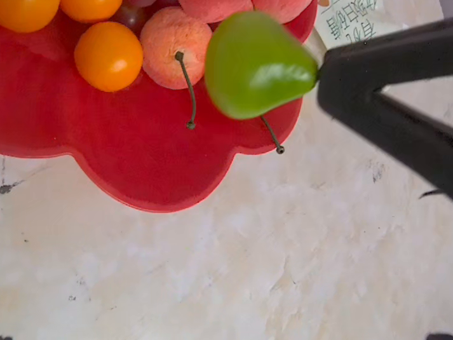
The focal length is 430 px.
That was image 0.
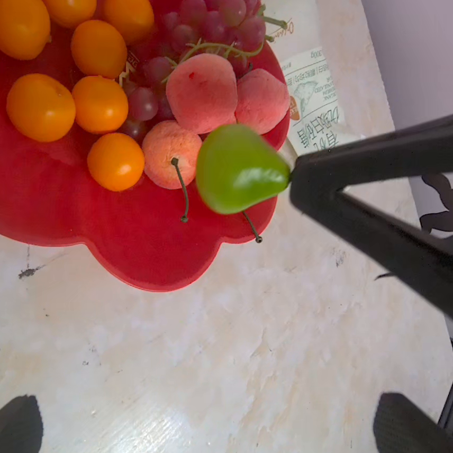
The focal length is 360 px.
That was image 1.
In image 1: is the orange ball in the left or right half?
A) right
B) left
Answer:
B)
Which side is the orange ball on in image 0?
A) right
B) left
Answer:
B)
